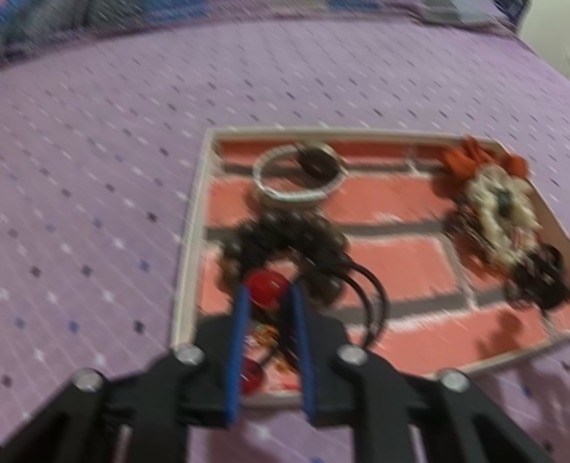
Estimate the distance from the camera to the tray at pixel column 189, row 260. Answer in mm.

218 mm.

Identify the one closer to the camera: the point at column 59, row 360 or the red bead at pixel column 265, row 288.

The red bead at pixel column 265, row 288.

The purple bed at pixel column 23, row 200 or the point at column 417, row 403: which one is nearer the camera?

The point at column 417, row 403.

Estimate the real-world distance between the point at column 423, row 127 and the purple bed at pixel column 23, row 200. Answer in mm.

496 mm.

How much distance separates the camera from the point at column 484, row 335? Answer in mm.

212 mm.

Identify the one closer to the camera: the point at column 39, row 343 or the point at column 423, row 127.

The point at column 39, row 343.

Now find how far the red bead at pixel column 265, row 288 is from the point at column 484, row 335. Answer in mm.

188 mm.

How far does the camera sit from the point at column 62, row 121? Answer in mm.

402 mm.

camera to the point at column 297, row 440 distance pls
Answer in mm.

168 mm.

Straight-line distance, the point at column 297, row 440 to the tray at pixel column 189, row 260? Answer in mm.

135 mm.

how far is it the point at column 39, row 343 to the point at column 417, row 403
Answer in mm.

249 mm.

